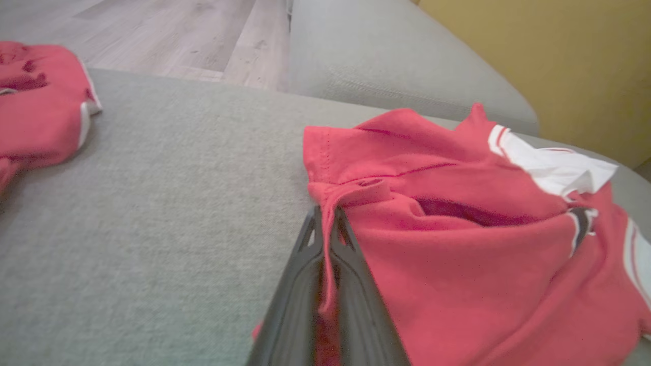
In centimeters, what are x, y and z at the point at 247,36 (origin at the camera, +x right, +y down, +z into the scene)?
(-40.8, -82.9, 126.9)

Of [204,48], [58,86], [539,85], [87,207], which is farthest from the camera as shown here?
[204,48]

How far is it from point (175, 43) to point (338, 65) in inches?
38.33

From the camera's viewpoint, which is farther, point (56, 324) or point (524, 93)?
point (524, 93)

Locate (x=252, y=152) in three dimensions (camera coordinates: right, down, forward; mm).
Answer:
(-57, -33, 191)

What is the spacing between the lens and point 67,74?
0.654 ft

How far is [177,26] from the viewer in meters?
1.159

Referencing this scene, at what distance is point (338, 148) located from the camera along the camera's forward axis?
0.522ft

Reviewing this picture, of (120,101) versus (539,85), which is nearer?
(120,101)

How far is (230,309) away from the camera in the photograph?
11.8cm

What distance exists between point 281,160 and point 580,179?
0.257 m

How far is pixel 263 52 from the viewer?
1.182m

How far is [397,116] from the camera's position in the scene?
14.2cm

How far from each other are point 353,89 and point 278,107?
0.830 feet

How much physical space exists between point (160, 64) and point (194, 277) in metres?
1.113

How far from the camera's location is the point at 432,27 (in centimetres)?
79.2

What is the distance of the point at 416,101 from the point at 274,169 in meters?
0.396

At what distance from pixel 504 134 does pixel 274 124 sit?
27.5cm

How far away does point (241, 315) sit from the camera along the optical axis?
118 mm

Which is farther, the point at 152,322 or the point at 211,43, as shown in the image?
the point at 211,43

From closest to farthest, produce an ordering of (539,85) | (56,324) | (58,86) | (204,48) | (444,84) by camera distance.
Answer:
1. (56,324)
2. (58,86)
3. (444,84)
4. (539,85)
5. (204,48)

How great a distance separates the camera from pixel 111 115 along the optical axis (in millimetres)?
186

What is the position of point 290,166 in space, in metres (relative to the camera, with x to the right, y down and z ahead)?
(-0.027, -0.021, 0.189)
